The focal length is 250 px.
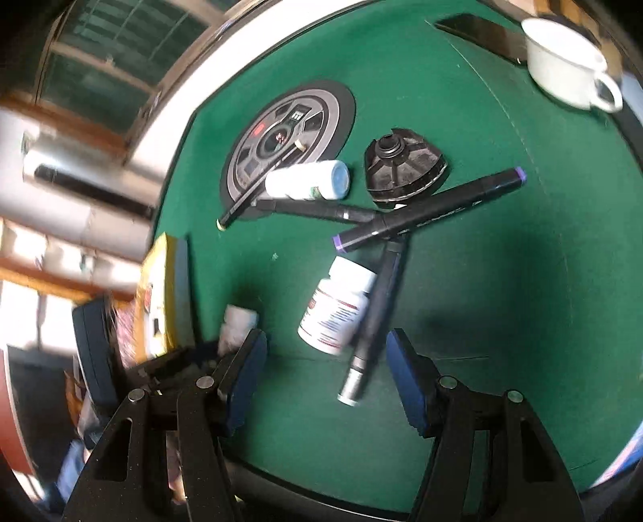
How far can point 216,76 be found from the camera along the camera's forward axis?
0.92 metres

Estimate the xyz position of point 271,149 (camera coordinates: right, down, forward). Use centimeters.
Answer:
(-6.4, -15.0, 27.2)

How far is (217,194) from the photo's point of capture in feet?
1.07

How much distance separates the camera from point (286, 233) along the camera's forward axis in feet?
0.74

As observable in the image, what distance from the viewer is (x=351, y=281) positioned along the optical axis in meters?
0.15

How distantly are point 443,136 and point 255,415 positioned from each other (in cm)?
29.7

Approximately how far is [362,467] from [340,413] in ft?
0.16

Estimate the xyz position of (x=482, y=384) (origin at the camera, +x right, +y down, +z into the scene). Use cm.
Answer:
(9.5, 6.7, 11.3)

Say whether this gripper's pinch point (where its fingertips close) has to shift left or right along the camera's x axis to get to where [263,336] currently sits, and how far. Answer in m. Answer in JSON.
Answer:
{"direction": "left", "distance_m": 0.029}

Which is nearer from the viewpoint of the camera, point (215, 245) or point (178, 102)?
point (215, 245)

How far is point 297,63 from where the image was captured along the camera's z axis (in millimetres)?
316

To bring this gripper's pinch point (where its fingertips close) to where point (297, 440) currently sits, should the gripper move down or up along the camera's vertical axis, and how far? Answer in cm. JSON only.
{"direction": "down", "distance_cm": 10.6}

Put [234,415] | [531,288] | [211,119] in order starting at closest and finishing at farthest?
[234,415] → [531,288] → [211,119]

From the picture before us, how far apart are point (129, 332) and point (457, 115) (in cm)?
183.6

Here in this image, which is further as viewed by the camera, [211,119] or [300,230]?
[211,119]

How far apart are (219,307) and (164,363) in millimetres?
96

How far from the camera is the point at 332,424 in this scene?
160 millimetres

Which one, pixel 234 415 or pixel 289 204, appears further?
pixel 289 204

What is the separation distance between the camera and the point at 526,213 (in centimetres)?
11.5

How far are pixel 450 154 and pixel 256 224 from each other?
19.8cm

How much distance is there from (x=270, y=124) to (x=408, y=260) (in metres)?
0.27

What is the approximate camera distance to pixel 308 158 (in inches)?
9.06

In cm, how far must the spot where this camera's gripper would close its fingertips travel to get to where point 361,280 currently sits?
4.5

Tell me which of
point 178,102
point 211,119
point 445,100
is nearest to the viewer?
point 445,100

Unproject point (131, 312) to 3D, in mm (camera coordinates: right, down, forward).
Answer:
(-1330, 285, 1318)

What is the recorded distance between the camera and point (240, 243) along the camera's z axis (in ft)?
0.86

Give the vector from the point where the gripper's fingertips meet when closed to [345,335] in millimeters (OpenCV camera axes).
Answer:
(13, 4, 24)
